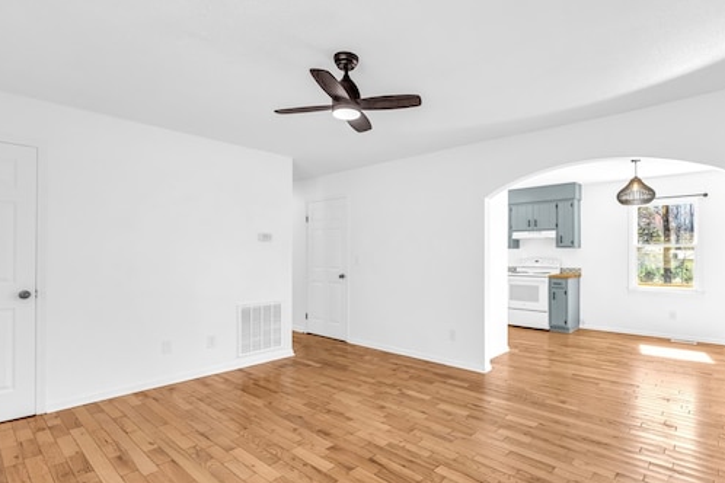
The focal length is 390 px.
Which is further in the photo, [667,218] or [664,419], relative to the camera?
[667,218]

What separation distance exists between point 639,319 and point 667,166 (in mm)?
2446

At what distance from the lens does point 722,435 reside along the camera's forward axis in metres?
2.57

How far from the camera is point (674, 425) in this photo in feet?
9.07

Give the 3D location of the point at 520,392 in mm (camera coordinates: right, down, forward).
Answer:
(1514, 1437, 3563)

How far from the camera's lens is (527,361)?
455cm

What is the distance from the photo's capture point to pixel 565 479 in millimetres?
2162

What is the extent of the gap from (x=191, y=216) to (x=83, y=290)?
1.16 m

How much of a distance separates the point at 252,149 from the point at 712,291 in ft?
21.8

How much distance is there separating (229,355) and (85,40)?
10.6ft

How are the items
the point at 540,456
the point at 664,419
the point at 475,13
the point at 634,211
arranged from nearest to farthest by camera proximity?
the point at 475,13, the point at 540,456, the point at 664,419, the point at 634,211

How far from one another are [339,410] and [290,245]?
2440mm

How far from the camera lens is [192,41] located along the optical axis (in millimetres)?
2432

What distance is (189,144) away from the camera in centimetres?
434

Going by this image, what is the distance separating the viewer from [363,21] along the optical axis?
2095 mm

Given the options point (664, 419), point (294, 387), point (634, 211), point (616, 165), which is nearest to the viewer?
point (664, 419)

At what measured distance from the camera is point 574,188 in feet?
20.8

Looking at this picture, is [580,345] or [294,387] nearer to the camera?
[294,387]

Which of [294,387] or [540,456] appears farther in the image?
[294,387]

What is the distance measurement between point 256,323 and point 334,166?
2.35 metres

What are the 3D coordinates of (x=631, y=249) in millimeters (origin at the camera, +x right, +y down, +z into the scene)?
(4416, 135, 6009)

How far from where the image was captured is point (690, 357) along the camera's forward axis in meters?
4.50

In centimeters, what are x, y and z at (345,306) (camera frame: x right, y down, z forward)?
(-22, 96, 580)
